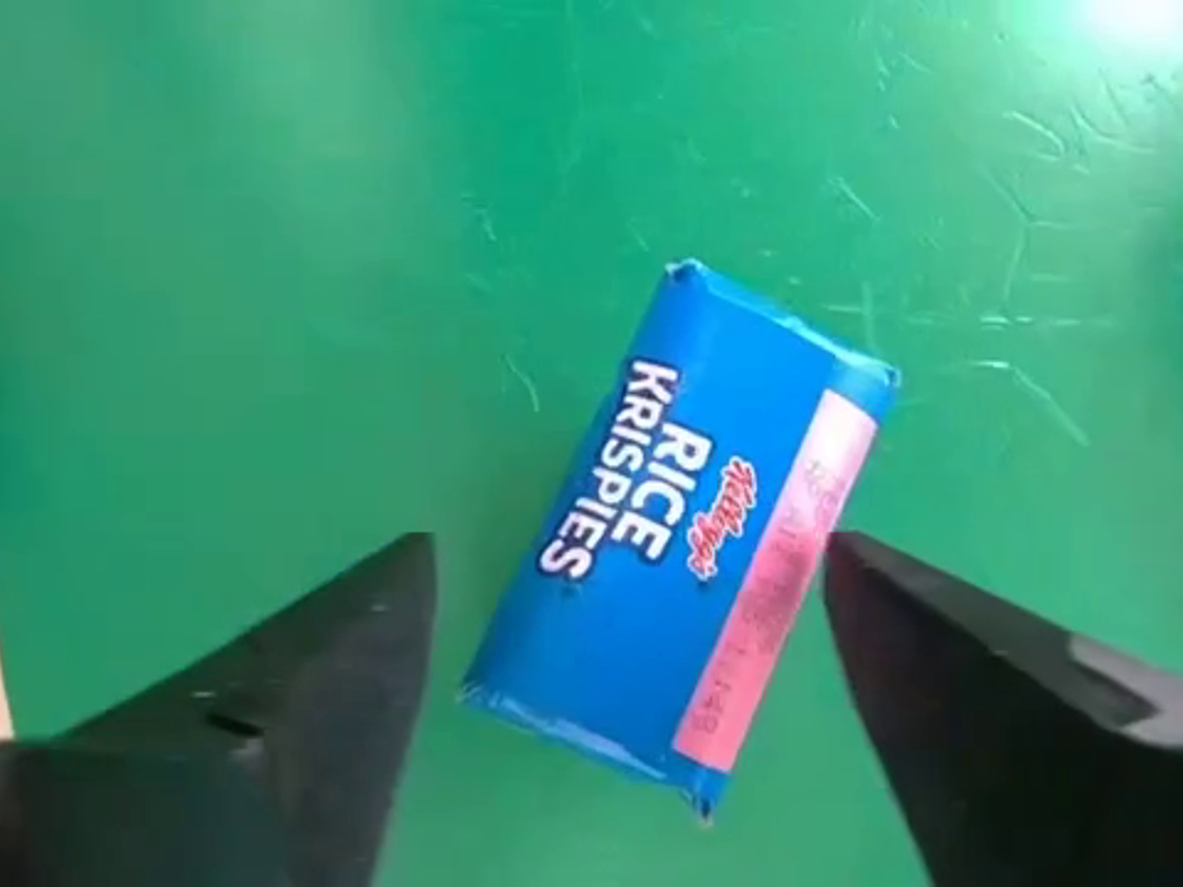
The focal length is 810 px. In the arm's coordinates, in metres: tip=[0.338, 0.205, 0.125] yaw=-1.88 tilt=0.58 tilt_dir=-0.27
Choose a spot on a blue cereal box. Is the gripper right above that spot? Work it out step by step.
Blue cereal box: at (683, 565)
Where the gripper would land: (653, 577)
Gap right in the picture ≈ 0.005 m
Gap up in the picture ≈ 0.002 m
Picture right, in the arm's axes = (cos(yaw), sin(yaw)) = (cos(-1.88), sin(-1.88)) = (-0.304, -0.953)
Picture up, in the arm's axes = (-sin(yaw), cos(yaw)) = (0.953, -0.304)
Move = gap right · picture right + gap up · picture up = 0.005 · (-0.304, -0.953) + 0.002 · (0.953, -0.304) = (0.000, -0.005) m
Target = tip + move = (0.338, 0.205) + (0.000, -0.005) = (0.338, 0.200) m
Distance to move = √(0.000² + (-0.005)²) = 0.005 m
Lined up (within 0.02 m)? 0.005 < 0.02, so yes
